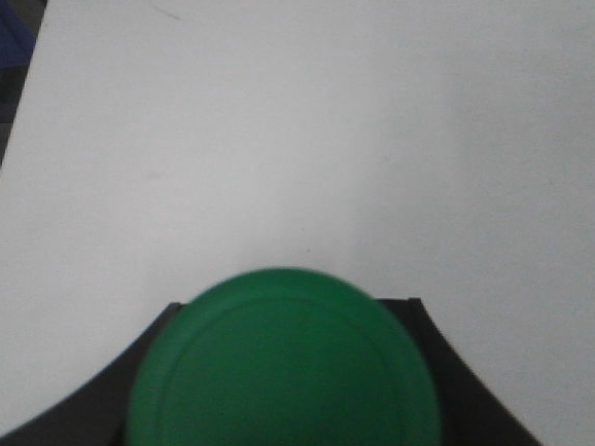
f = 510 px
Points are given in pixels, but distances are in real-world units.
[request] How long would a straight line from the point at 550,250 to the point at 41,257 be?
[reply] 15.9 centimeters
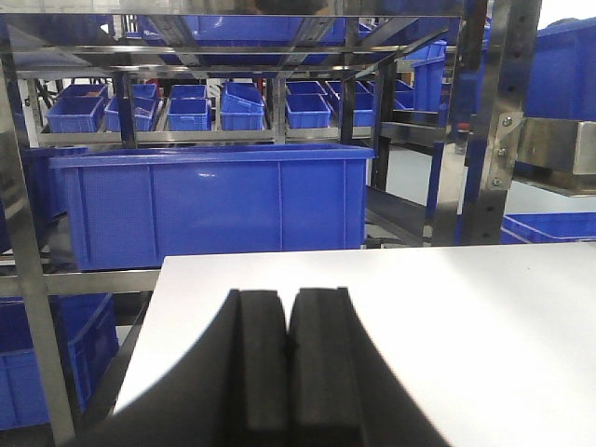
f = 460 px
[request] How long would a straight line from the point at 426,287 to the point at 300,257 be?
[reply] 16.8 centimeters
